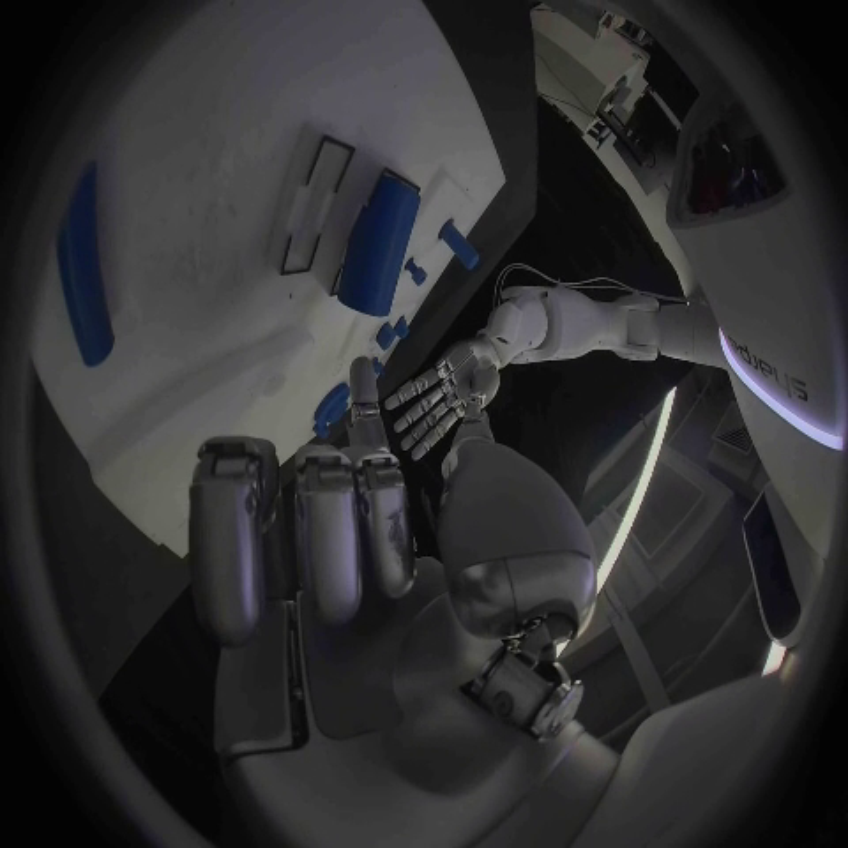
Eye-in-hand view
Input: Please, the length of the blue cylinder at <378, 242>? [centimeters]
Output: 6.3 cm
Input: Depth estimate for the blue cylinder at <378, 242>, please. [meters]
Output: 0.111 m
